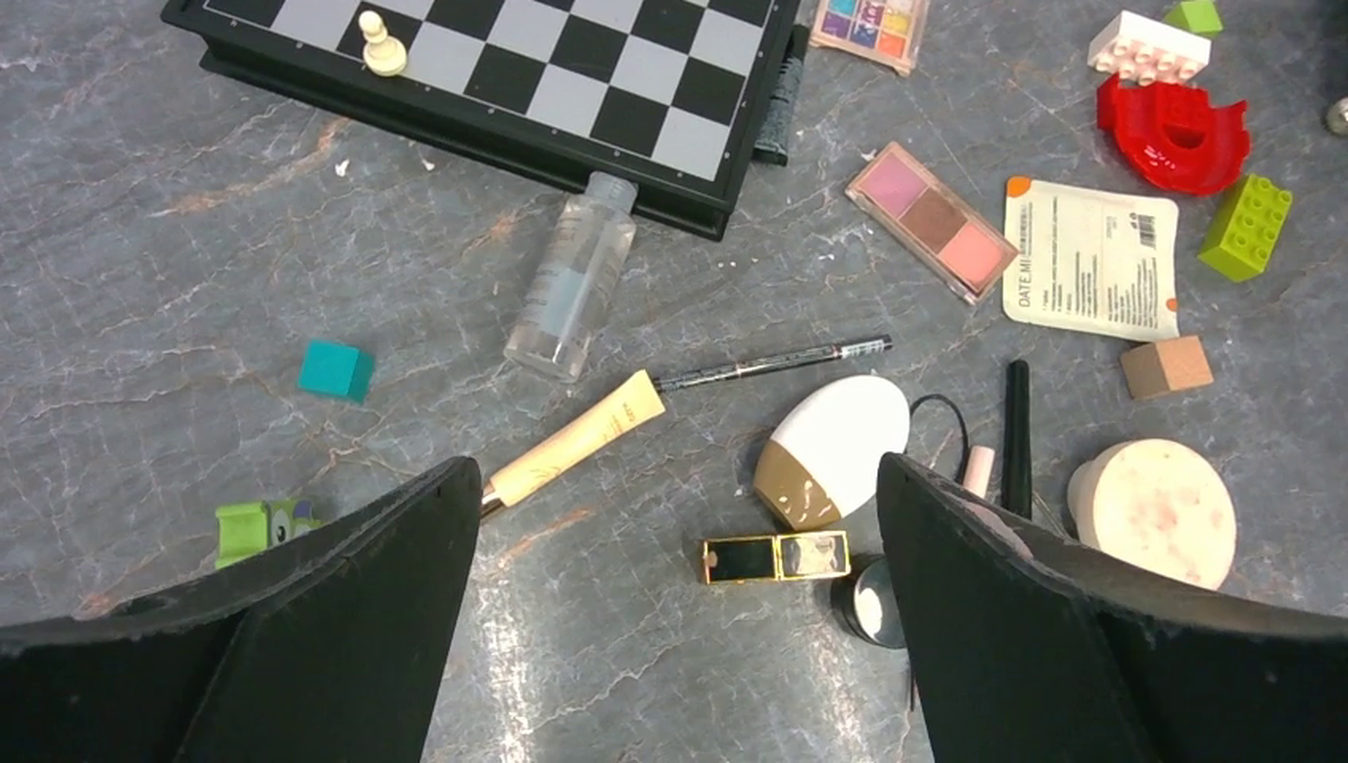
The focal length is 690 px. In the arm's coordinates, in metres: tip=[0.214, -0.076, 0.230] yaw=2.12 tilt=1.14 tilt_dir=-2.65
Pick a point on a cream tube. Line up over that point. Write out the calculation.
Cream tube: at (630, 406)
Where the gripper would land: (635, 522)
Gap right in the image ~ -0.004 m
Gap up in the image ~ 0.061 m
Image right, in the arm's axes = (cos(yaw), sin(yaw)) = (cos(2.12), sin(2.12)) = (-0.522, 0.853)
Image up, in the arm's axes = (-sin(yaw), cos(yaw)) = (-0.853, -0.522)
Move = gap right * image right + gap up * image up = -0.004 * (-0.522, 0.853) + 0.061 * (-0.853, -0.522) = (-0.050, -0.035) m
Target = tip + move = (0.214, -0.076) + (-0.050, -0.035) = (0.164, -0.111) m
Length of the move = sqrt((-0.050)**2 + (-0.035)**2) = 0.061 m
Already lined up (within 0.02 m)? 0.061 >= 0.02, so no
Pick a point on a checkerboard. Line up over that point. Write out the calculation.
Checkerboard: at (633, 75)
Where the gripper would land: (635, 522)
Gap right in the image ~ -0.004 m
Gap up in the image ~ 0.242 m
Image right, in the arm's axes = (cos(yaw), sin(yaw)) = (cos(2.12), sin(2.12)) = (-0.522, 0.853)
Image up, in the arm's axes = (-sin(yaw), cos(yaw)) = (-0.853, -0.522)
Move = gap right * image right + gap up * image up = -0.004 * (-0.522, 0.853) + 0.242 * (-0.853, -0.522) = (-0.204, -0.130) m
Target = tip + move = (0.214, -0.076) + (-0.204, -0.130) = (0.010, -0.206) m
Length of the move = sqrt((-0.204)**2 + (-0.130)**2) = 0.242 m
Already lined up (within 0.02 m)? 0.242 >= 0.02, so no
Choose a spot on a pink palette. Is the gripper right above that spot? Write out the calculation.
Pink palette: at (900, 194)
Where the gripper would land: (635, 522)
Gap right in the image ~ 0.160 m
Gap up in the image ~ 0.196 m
Image right, in the arm's axes = (cos(yaw), sin(yaw)) = (cos(2.12), sin(2.12)) = (-0.522, 0.853)
Image up, in the arm's axes = (-sin(yaw), cos(yaw)) = (-0.853, -0.522)
Move = gap right * image right + gap up * image up = 0.160 * (-0.522, 0.853) + 0.196 * (-0.853, -0.522) = (-0.251, 0.034) m
Target = tip + move = (0.214, -0.076) + (-0.251, 0.034) = (-0.037, -0.042) m
Length of the move = sqrt((-0.251)**2 + 0.034**2) = 0.253 m
Lined up (within 0.02 m)? 0.253 >= 0.02, so no
